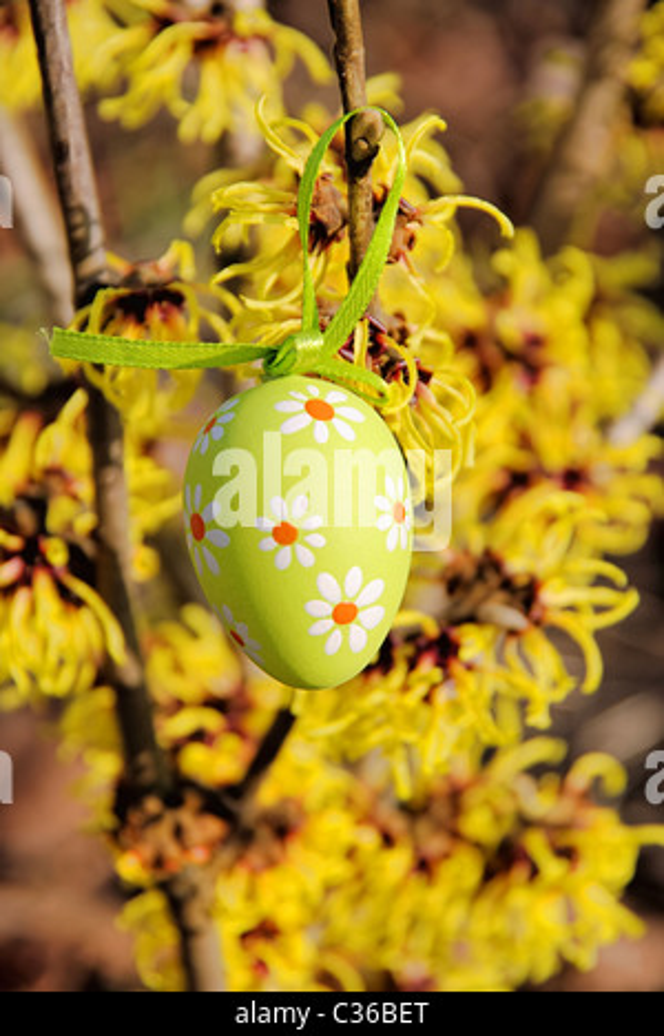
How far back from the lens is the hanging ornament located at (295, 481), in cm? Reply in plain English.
Looks like 23.0 cm.
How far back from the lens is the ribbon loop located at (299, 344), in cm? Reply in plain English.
Looks like 22.9 cm.
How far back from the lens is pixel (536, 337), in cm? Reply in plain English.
Looks like 32.1 cm.
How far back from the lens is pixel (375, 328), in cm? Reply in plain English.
Looks like 24.5 cm.
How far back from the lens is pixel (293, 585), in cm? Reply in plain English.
Looks like 23.3 cm.
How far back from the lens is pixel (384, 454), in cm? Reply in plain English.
Looks like 23.4 cm.
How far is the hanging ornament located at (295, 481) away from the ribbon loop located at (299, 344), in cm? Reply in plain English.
Around 2.1 cm.
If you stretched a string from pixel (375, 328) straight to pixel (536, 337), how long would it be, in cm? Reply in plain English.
It comes to 8.4 cm.
